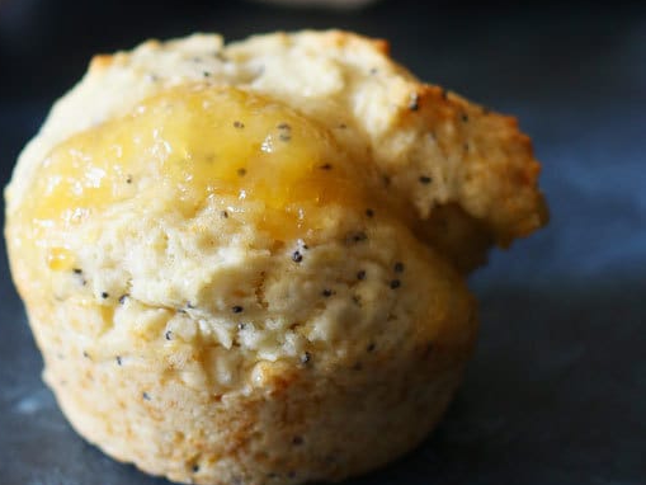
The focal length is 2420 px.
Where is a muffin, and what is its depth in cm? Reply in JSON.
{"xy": [260, 254], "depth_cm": 36.1}
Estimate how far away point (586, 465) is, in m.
0.392
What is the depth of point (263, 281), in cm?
36.2
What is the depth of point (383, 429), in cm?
38.0
